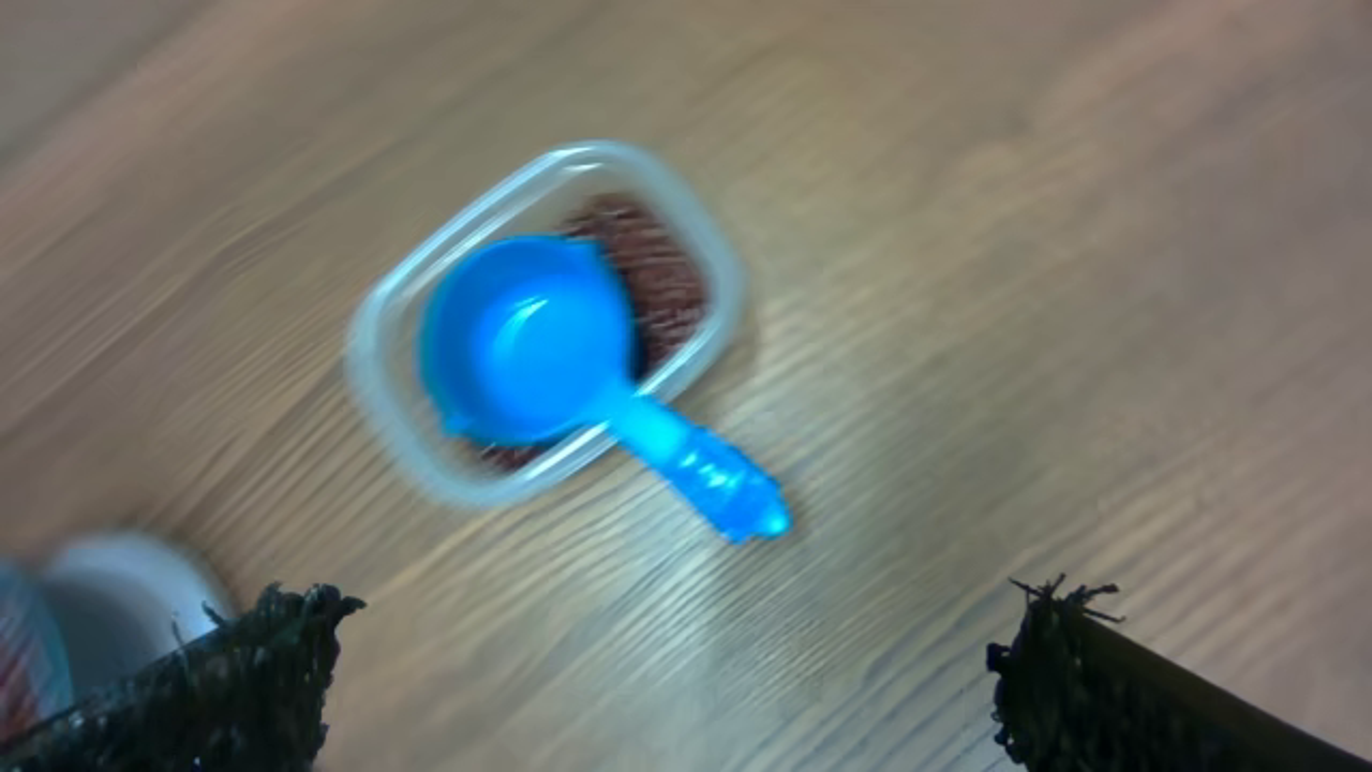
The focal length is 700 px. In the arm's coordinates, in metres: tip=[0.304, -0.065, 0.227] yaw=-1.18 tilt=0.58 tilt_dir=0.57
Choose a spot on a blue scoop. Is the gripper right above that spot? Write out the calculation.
Blue scoop: pixel (526, 329)
Where the gripper would land: (731, 541)
Gap right in the picture ≈ -0.100 m
Gap up in the picture ≈ 0.092 m
Picture right, in the arm's axes = (cos(yaw), sin(yaw)) = (cos(-1.18), sin(-1.18)) = (0.381, -0.925)
Picture up, in the arm's axes = (-sin(yaw), cos(yaw)) = (0.925, 0.381)
Move = gap right * picture right + gap up * picture up = -0.100 * (0.381, -0.925) + 0.092 * (0.925, 0.381) = (0.047, 0.128) m
Target = tip + move = (0.304, -0.065) + (0.047, 0.128) = (0.351, 0.063) m
Length of the move = sqrt(0.047^2 + 0.128^2) = 0.136 m
Lined up (within 0.02 m)? 0.136 >= 0.02, so no
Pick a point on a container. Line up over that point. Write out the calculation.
Container: pixel (588, 170)
Where the gripper would land: (731, 541)
Gap right in the picture ≈ -0.064 m
Gap up in the picture ≈ 0.156 m
Picture right, in the arm's axes = (cos(yaw), sin(yaw)) = (cos(-1.18), sin(-1.18)) = (0.381, -0.925)
Picture up, in the arm's axes = (-sin(yaw), cos(yaw)) = (0.925, 0.381)
Move = gap right * picture right + gap up * picture up = -0.064 * (0.381, -0.925) + 0.156 * (0.925, 0.381) = (0.120, 0.119) m
Target = tip + move = (0.304, -0.065) + (0.120, 0.119) = (0.424, 0.054) m
Length of the move = sqrt(0.120^2 + 0.119^2) = 0.169 m
Lined up to begin with (within 0.02 m)? 0.169 >= 0.02, so no
